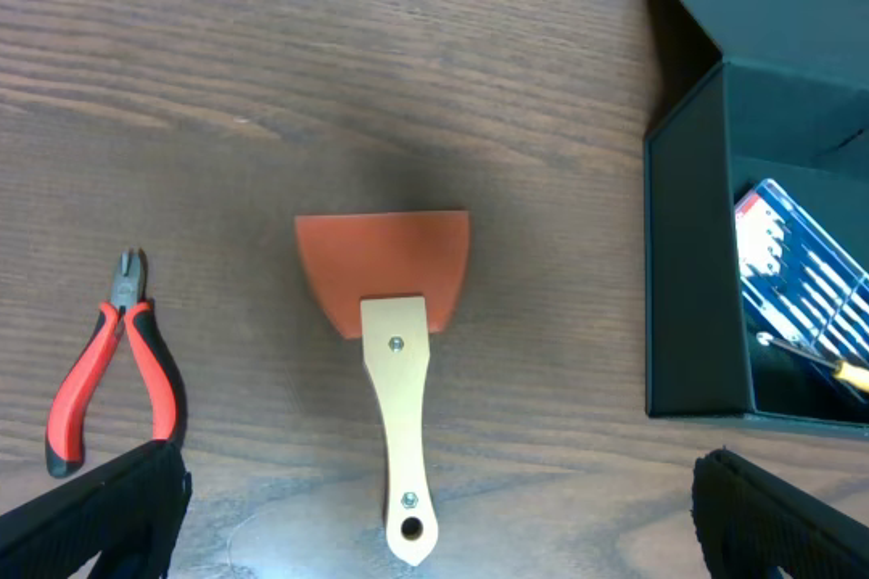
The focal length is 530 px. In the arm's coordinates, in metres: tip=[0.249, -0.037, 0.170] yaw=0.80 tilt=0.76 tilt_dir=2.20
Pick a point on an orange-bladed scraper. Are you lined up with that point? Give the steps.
Orange-bladed scraper: pixel (383, 258)
Spot straight below the gripper: (384, 458)
Error right in the image ≈ -0.005 m
Error up in the image ≈ 0.104 m
Image right, in the arm's axes = (cos(yaw), sin(yaw)) = (cos(0.80), sin(0.80)) = (0.697, 0.717)
Image up, in the arm's axes = (-sin(yaw), cos(yaw)) = (-0.717, 0.697)
Move = error right × image right + error up × image up = -0.005 × (0.697, 0.717) + 0.104 × (-0.717, 0.697) = (-0.078, 0.069) m
Target = tip + move = (0.249, -0.037) + (-0.078, 0.069) = (0.171, 0.032) m
Distance to move = √((-0.078)² + 0.069²) = 0.104 m
Lined up (within 0.02 m)? 0.104 ≥ 0.02, so no
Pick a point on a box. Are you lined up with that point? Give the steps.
Box: pixel (816, 105)
Spot straight below the gripper: (384, 458)
Error right in the image ≈ 0.230 m
Error up in the image ≈ 0.191 m
Image right, in the arm's axes = (cos(yaw), sin(yaw)) = (cos(0.80), sin(0.80)) = (0.697, 0.717)
Image up, in the arm's axes = (-sin(yaw), cos(yaw)) = (-0.717, 0.697)
Move = error right × image right + error up × image up = 0.230 × (0.697, 0.717) + 0.191 × (-0.717, 0.697) = (0.023, 0.298) m
Target = tip + move = (0.249, -0.037) + (0.023, 0.298) = (0.272, 0.261) m
Distance to move = √(0.023² + 0.298²) = 0.299 m
Lined up (within 0.02 m)? 0.299 ≥ 0.02, so no
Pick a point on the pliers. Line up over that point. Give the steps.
Pliers: pixel (126, 307)
Spot straight below the gripper: (384, 458)
Error right in the image ≈ -0.131 m
Error up in the image ≈ 0.070 m
Image right, in the arm's axes = (cos(yaw), sin(yaw)) = (cos(0.80), sin(0.80)) = (0.697, 0.717)
Image up, in the arm's axes = (-sin(yaw), cos(yaw)) = (-0.717, 0.697)
Move = error right × image right + error up × image up = -0.131 × (0.697, 0.717) + 0.070 × (-0.717, 0.697) = (-0.141, -0.045) m
Target = tip + move = (0.249, -0.037) + (-0.141, -0.045) = (0.108, -0.082) m
Distance to move = √((-0.141)² + (-0.045)²) = 0.148 m
Lined up before the move (within 0.02 m)? 0.148 ≥ 0.02, so no
